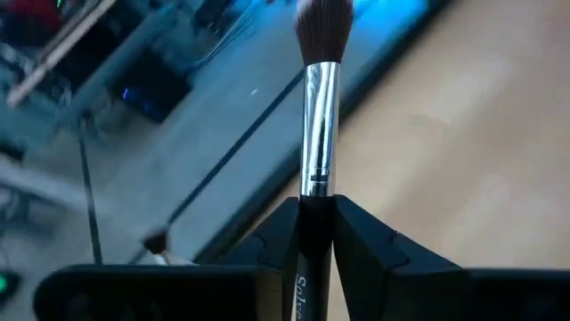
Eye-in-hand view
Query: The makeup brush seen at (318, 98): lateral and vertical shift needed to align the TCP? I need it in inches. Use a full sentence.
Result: The alignment correction needed for the makeup brush seen at (318, 98) in the gripper frame is 0.0in right and 1.7in up.
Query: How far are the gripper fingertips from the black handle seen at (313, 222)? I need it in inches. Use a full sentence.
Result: The distance separating the black handle seen at (313, 222) from the fingertips is 0.6in.
